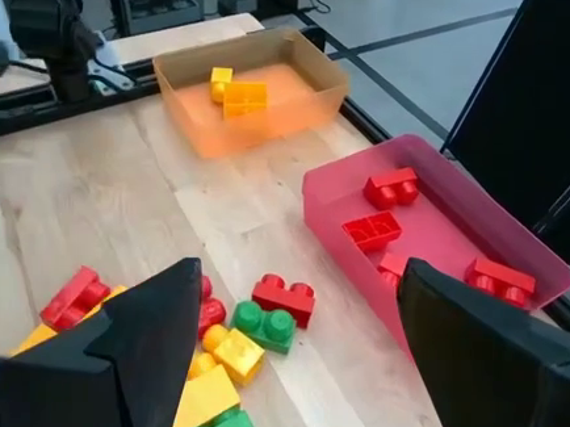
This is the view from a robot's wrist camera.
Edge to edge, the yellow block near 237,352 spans 3.2 cm.
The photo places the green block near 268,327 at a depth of 40.7 cm.
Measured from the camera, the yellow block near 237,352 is 39.2 cm away.
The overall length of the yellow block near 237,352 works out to 5.9 cm.
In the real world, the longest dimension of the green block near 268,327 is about 6.1 cm.
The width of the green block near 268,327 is 3.1 cm.
